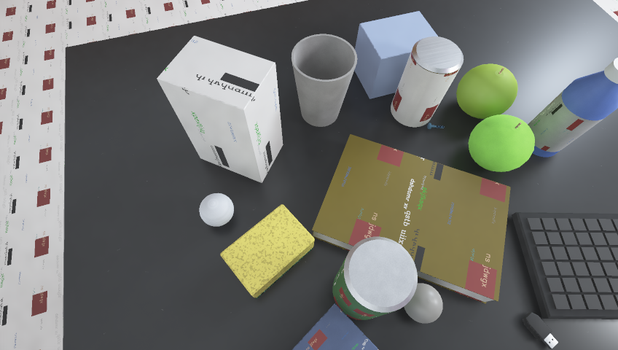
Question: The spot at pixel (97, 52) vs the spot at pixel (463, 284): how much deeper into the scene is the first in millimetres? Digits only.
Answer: 195

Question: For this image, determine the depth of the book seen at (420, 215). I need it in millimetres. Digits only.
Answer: 409

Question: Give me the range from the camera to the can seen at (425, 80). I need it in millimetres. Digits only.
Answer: 416

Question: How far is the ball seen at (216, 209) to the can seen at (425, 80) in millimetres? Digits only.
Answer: 312

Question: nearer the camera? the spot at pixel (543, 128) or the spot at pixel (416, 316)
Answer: spot at pixel (416, 316)

